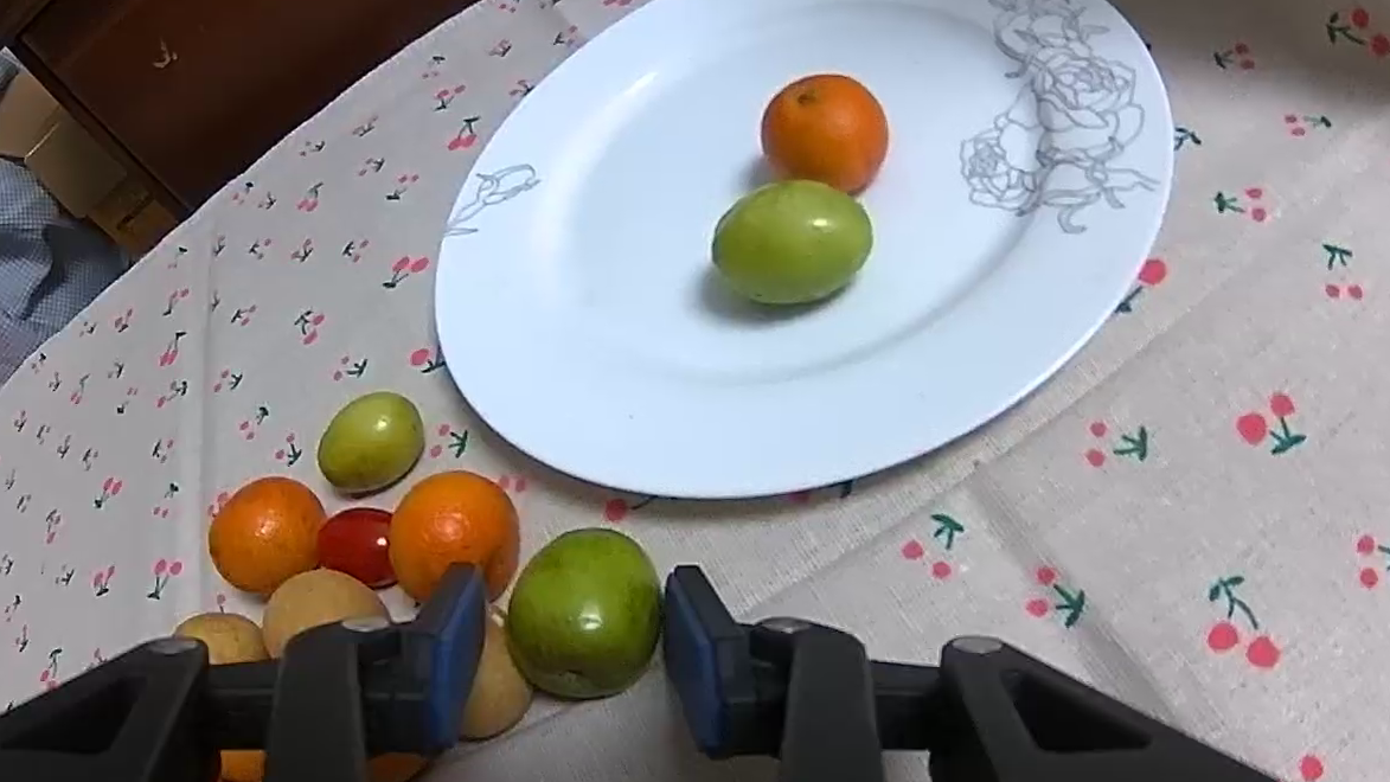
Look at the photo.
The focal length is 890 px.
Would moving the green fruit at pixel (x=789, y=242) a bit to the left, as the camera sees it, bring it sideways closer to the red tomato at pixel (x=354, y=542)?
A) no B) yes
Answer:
B
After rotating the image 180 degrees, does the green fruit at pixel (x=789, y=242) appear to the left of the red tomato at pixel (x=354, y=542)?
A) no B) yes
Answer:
B
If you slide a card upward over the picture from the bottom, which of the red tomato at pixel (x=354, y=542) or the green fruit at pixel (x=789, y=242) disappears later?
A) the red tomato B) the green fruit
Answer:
B
